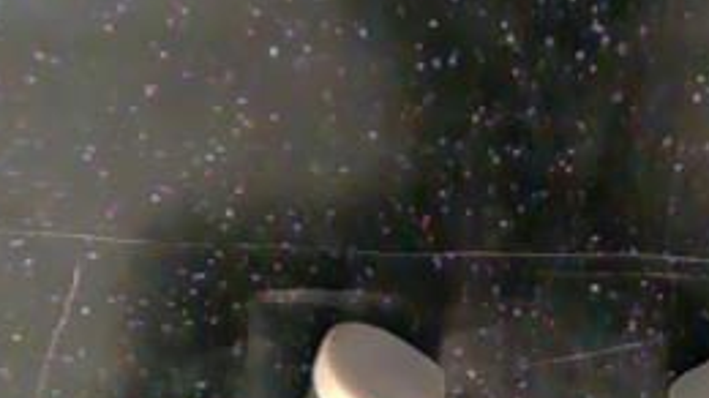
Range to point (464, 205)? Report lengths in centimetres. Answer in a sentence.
The depth is 8.5 cm.
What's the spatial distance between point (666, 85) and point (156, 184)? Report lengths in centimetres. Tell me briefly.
About 4.9 cm apart.
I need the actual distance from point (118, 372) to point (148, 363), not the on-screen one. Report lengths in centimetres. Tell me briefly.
0.3 cm
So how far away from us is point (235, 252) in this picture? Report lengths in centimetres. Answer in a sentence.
The camera is 8.9 cm from point (235, 252).
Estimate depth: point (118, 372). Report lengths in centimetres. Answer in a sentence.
It's roughly 9.4 cm from the lens.
